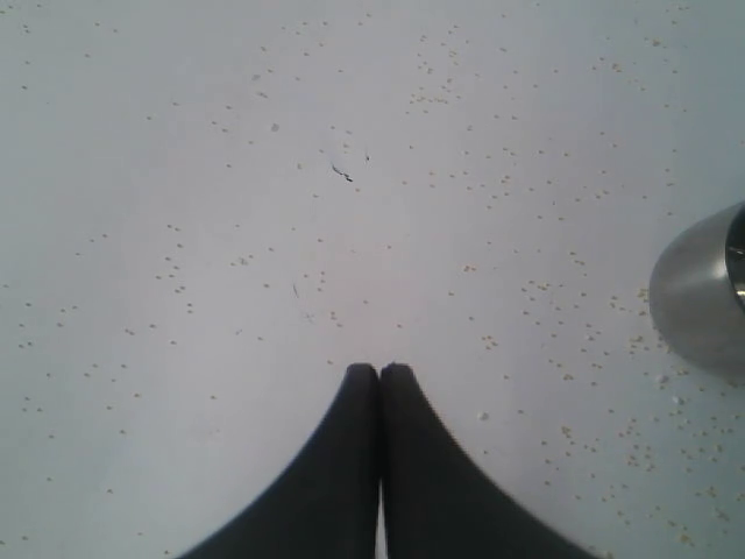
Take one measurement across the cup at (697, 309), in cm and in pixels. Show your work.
True size ≈ 6.6 cm
Endpoints: (697, 224), (697, 366)
Size in the image = 366 − 224 = 142 px
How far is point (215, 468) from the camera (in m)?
0.28
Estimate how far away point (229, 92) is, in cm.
33.4
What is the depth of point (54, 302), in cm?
30.3
